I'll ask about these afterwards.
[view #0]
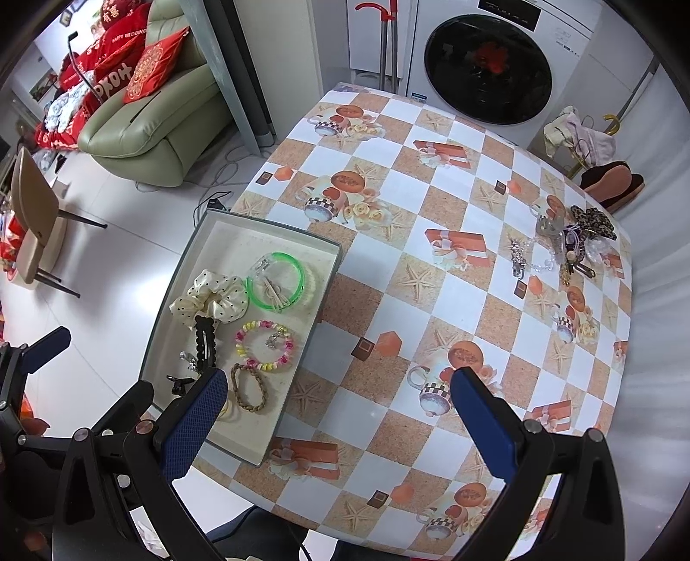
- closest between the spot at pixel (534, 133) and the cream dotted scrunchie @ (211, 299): cream dotted scrunchie @ (211, 299)
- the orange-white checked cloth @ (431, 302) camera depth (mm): 331
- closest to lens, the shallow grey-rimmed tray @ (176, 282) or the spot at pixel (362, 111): shallow grey-rimmed tray @ (176, 282)
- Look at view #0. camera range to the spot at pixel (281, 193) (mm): 383
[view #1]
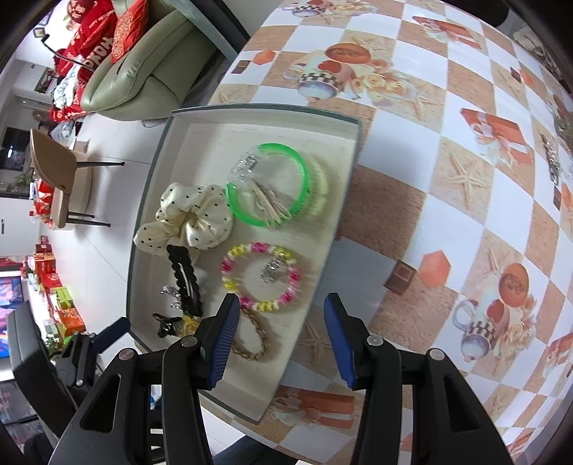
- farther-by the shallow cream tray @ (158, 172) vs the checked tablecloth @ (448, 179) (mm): 75
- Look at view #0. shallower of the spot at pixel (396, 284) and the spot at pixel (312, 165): spot at pixel (396, 284)
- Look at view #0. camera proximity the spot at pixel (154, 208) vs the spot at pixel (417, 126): spot at pixel (417, 126)
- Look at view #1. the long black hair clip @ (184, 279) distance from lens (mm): 210
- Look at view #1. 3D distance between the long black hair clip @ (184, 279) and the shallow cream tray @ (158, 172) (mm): 130
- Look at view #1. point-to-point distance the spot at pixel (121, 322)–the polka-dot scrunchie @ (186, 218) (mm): 136
